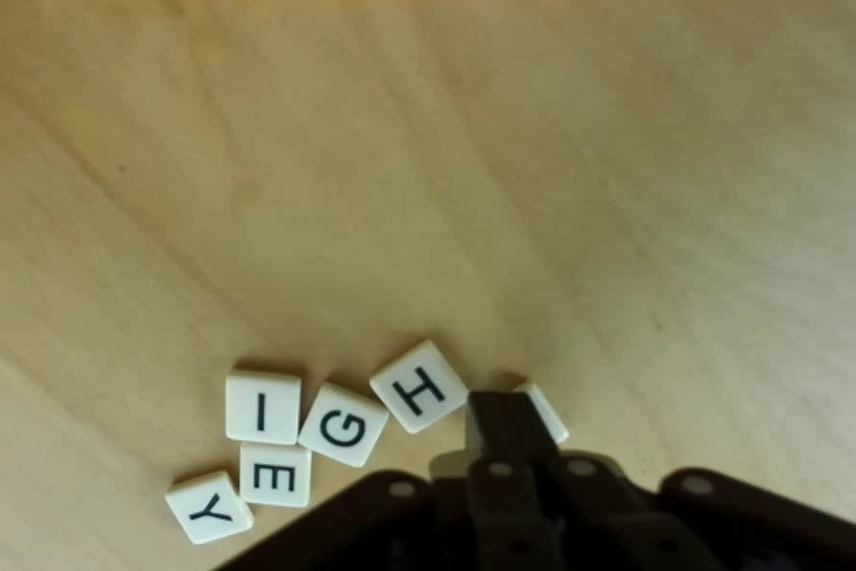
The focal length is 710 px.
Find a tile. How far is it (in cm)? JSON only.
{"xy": [345, 421], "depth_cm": 18.0}
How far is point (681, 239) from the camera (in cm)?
16.2
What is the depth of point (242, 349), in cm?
17.9
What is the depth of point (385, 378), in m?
0.175
